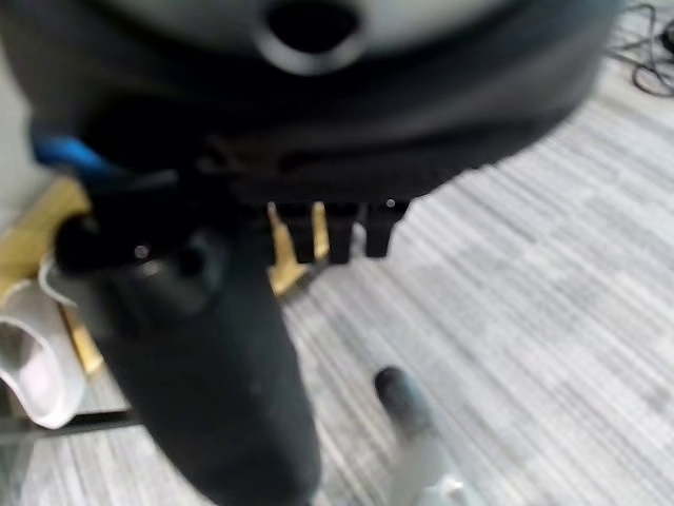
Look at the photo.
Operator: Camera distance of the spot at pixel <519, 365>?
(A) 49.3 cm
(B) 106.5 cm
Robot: (A)
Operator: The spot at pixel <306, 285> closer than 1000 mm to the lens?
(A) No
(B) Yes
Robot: (B)
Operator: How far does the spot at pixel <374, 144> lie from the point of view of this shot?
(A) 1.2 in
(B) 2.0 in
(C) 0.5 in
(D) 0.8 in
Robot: (B)
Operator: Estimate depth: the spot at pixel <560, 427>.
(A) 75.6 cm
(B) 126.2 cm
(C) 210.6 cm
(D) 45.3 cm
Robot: (D)
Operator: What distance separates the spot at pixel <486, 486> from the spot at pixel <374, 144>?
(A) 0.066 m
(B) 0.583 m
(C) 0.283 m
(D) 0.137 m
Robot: (B)
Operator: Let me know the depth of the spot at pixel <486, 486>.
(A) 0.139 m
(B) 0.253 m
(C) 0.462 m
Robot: (C)
